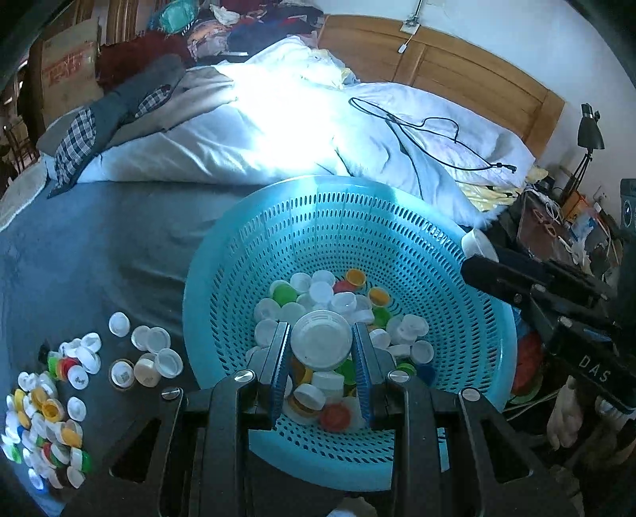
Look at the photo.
Q1. What's the depth of the plain white cap at column 321, row 346 in this frame (m)?
A1. Around 0.118 m.

Q2. Estimate the true distance between the plain white cap at column 321, row 346 and the white duvet at column 278, row 131. [m]
A2. Around 0.517 m.

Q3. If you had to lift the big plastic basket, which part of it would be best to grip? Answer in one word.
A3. Rim

Q4. How far is the turquoise perforated basket at column 223, row 247 to point column 295, row 261 (m)?
A4. Around 0.131 m.

Q5. Find the distance between point column 251, row 250 and the camera. [m]
A5. Around 0.280 m.

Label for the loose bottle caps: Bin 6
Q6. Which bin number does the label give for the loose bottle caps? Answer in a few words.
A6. Bin 6

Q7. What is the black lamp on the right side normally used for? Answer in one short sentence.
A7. It is used to light up the area around it.

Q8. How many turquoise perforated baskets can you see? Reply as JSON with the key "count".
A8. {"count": 1}

